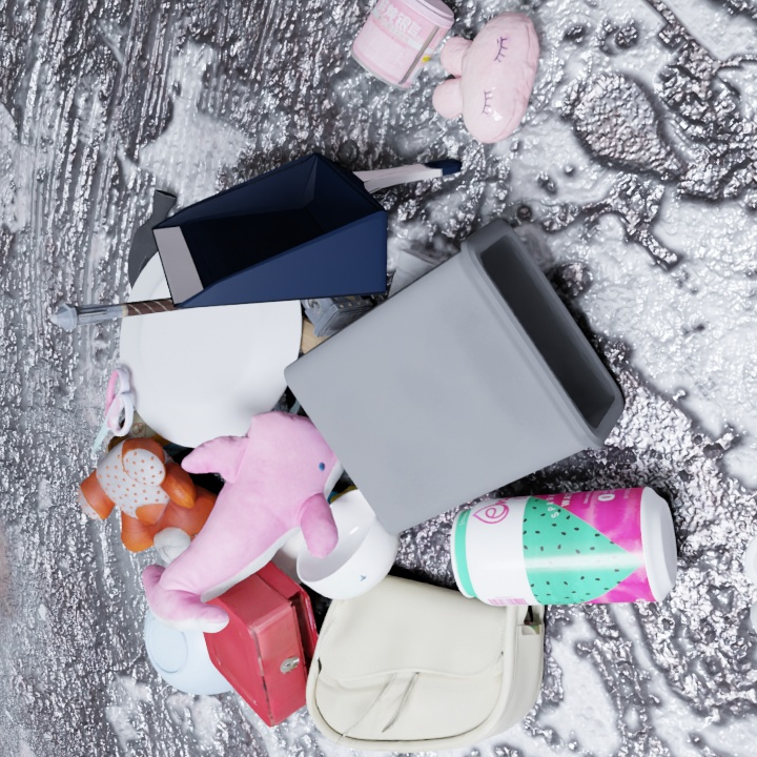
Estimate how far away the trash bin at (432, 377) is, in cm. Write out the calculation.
Edge pixels: (346, 471), (572, 316)
Real size across the line of sight ≈ 23.4 cm
Apparent size = √((572 - 346)² + (471 - 316)²) = 274 px
Focal length ≈ 960 px
Depth = focal length · real size / apparent size = 960 · 23.4 / 274 = 82.0 cm
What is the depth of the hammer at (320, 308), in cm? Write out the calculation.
Edge pixels: (50, 318), (363, 314)
Real size across the line of sight ≈ 27.8 cm
Apparent size = √((363 - 50)² + (318 - 314)²) = 313 px
Depth = focal length · real size / apparent size = 960 · 27.8 / 313 = 85.3 cm
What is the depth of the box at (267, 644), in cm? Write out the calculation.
Edge pixels: (231, 588), (305, 703)
Real size across the line of sight ≈ 14.0 cm
Apparent size = √((305 - 231)² + (703 - 588)²) = 137 px
Depth = focal length · real size / apparent size = 960 · 14.0 / 137 = 98.1 cm
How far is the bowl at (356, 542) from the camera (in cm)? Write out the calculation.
Edge pixels: (366, 500), (304, 583)
Real size across the line of sight ≈ 9.7 cm
Apparent size = √((366 - 304)² + (583 - 500)²) = 104 px
Depth = focal length · real size / apparent size = 960 · 9.7 / 104 = 89.5 cm
